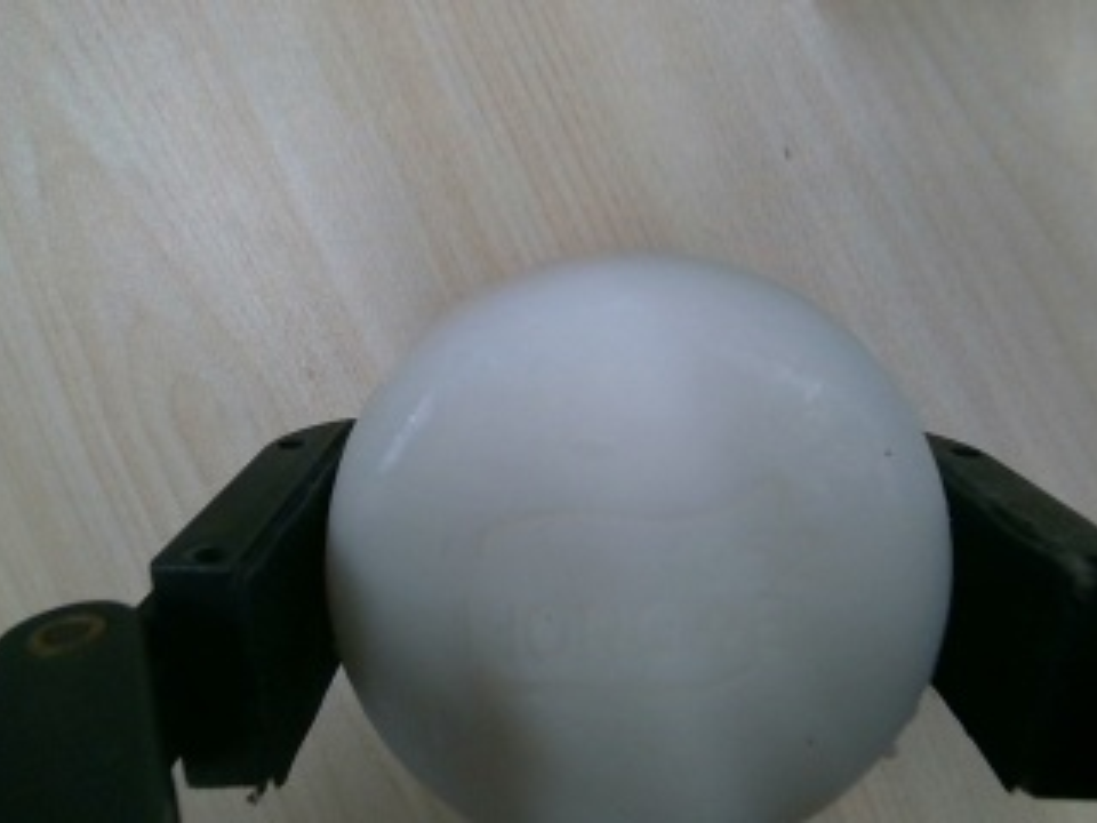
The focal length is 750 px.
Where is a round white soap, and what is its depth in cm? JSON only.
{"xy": [639, 536], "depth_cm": 6.6}
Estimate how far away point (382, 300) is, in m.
0.14
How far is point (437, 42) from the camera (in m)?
0.13
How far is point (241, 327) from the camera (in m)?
0.14
